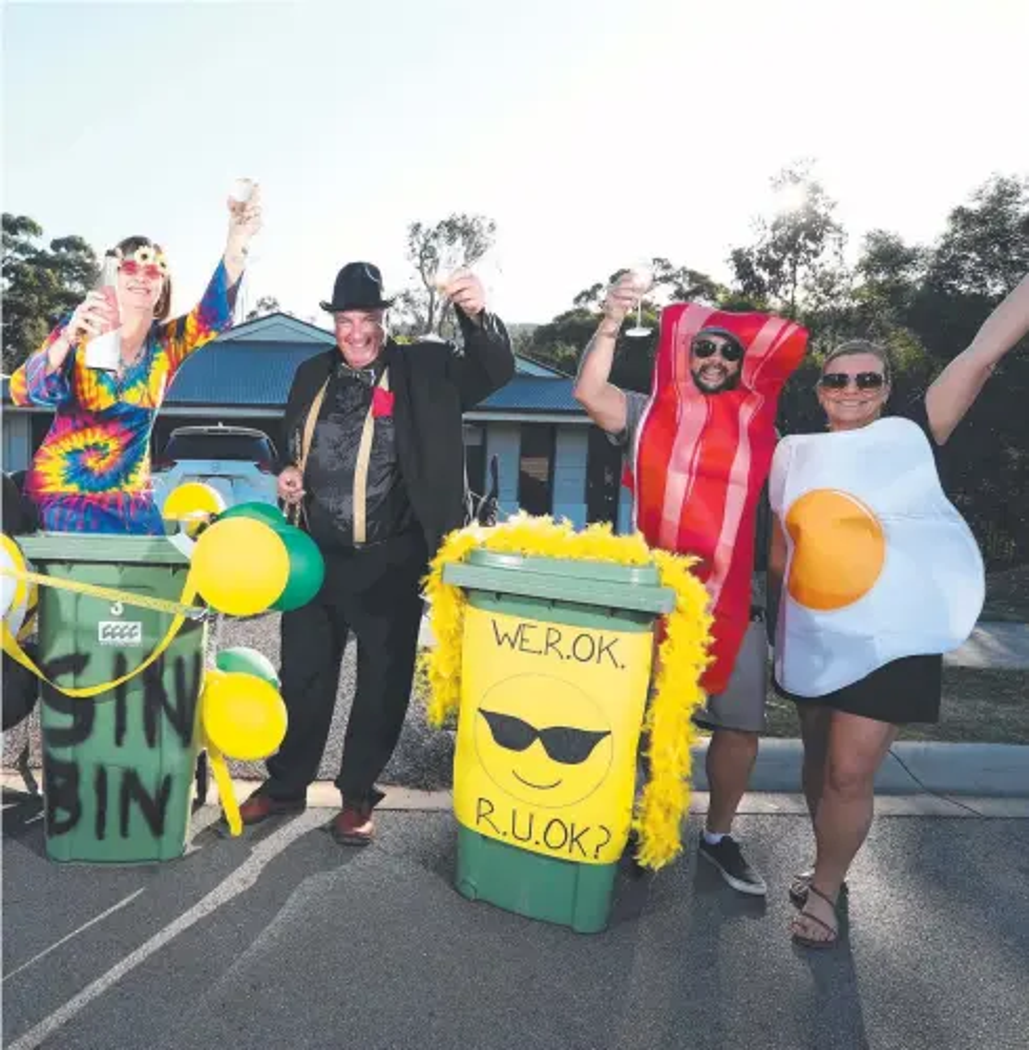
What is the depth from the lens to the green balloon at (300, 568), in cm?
273.0
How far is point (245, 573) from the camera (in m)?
2.594
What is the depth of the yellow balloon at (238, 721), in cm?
278.5
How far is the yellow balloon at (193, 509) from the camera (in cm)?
323.6
